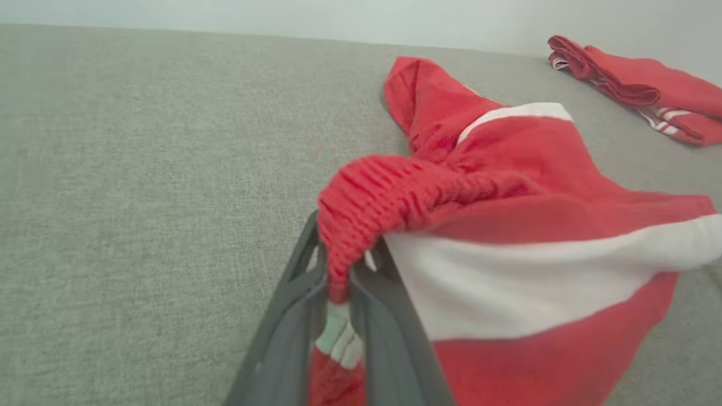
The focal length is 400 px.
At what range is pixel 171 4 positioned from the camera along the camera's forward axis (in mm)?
477

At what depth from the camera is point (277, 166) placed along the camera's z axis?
0.21m

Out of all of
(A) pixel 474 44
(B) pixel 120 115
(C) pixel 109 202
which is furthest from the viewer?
(A) pixel 474 44

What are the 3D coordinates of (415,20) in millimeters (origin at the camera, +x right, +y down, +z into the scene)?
(85, -286, 616)

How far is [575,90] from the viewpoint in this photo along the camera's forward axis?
423 millimetres

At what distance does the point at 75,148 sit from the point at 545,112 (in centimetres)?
27.5

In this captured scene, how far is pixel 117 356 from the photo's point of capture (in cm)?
13.0

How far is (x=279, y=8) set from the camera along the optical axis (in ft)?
1.74

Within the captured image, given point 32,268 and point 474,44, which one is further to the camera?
point 474,44

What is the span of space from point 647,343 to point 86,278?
0.861 ft

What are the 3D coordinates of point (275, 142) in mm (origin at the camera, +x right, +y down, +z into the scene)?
(-50, -36, 229)

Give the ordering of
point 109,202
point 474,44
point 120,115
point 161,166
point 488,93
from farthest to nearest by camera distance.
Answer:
point 474,44 → point 488,93 → point 120,115 → point 161,166 → point 109,202

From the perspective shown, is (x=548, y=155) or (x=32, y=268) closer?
(x=32, y=268)

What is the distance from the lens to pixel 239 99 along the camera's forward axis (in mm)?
257

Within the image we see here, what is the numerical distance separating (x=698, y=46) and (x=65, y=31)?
3.711 feet

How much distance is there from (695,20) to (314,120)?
949 millimetres

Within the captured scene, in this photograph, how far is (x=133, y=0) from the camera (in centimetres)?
45.7

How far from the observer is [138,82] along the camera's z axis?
0.819 feet

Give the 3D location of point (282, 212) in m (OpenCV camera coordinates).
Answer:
(-0.039, 0.004, 0.192)

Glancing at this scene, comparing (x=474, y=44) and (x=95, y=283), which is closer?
(x=95, y=283)

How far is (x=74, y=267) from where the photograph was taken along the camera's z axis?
0.15m

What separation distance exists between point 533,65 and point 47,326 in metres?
0.51

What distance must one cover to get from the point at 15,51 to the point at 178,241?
0.736 ft
